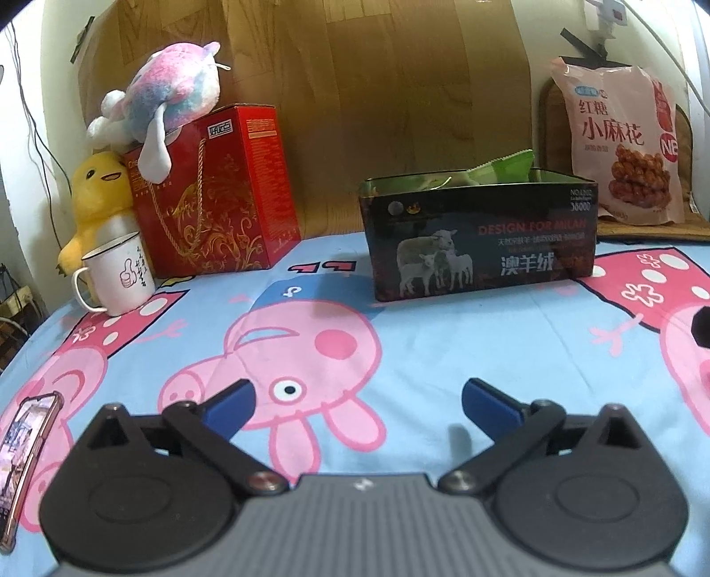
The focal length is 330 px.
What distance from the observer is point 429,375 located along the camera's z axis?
19.0 cm

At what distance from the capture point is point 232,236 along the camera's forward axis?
380 millimetres

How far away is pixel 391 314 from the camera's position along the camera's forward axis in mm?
253

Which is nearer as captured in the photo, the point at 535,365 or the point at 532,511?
the point at 532,511

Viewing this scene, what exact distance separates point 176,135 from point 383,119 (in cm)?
28.1

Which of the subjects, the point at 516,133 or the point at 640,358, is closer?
the point at 640,358

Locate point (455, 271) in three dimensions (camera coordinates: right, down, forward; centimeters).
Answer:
(7.4, -2.6, 25.7)

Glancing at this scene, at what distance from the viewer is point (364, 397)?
0.183m

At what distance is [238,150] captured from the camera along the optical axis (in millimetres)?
324

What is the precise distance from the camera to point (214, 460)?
0.064 m

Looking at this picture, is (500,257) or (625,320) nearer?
(625,320)

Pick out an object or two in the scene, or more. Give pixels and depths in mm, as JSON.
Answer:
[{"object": "cartoon-pig bedsheet", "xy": [444, 337], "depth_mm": 218}]

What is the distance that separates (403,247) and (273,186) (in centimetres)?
23.2

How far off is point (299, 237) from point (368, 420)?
35.4 cm

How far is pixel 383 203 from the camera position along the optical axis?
235 mm

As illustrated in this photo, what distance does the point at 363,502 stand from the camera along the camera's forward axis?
5.5 centimetres

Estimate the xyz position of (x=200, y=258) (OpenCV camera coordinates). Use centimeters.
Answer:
(-22.1, -6.2, 40.7)

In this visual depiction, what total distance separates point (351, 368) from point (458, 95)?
15.74 inches
